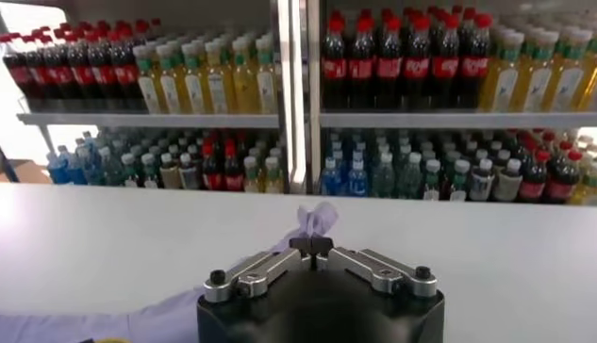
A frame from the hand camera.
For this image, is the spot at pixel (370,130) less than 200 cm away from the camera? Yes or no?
Yes
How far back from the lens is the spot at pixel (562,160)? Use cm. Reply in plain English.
The range from the camera to the spot at pixel (562,160) is 82.1 cm.
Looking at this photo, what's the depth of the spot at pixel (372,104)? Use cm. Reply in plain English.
From the lens, the spot at pixel (372,104) is about 86.8 cm away.
